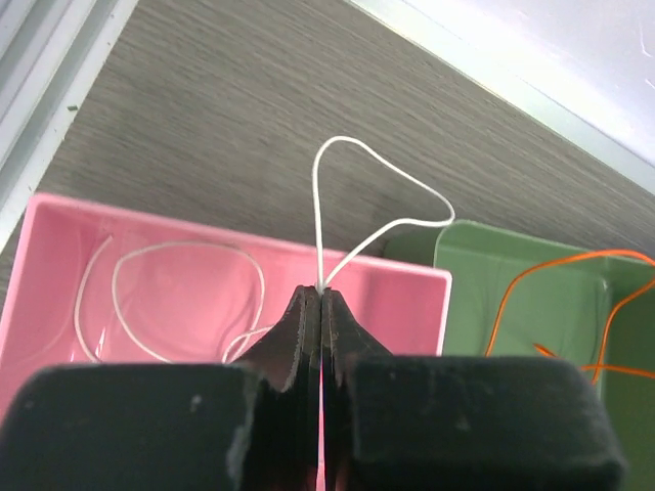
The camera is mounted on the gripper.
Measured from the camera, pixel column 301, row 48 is 22.5 cm away.
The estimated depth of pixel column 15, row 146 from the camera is 19.8 cm.
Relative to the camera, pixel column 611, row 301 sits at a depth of 27.8 cm.
